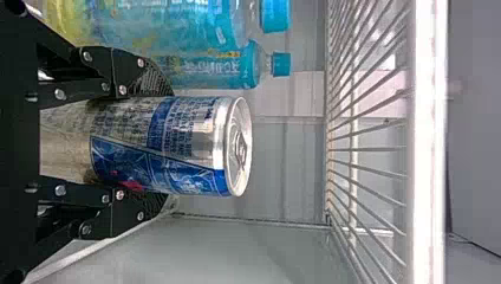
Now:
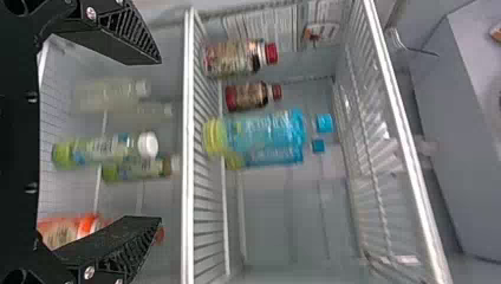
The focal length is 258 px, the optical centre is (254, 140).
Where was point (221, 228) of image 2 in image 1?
hidden
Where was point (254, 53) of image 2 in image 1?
out of view
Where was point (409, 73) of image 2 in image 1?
out of view
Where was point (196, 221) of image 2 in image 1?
hidden
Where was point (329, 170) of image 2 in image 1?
[302, 107]
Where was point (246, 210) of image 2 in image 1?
hidden
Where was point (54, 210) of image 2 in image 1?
out of view
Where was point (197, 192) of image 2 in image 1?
hidden
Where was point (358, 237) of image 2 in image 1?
[323, 197]
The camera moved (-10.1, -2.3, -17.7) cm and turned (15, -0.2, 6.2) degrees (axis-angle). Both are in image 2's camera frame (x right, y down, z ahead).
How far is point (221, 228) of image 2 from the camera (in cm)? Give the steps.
In image 1: hidden, so can't triangulate
Depth ≈ 46.1 cm
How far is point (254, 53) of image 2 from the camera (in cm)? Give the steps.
In image 1: out of view, so can't triangulate
Depth ≈ 43.5 cm
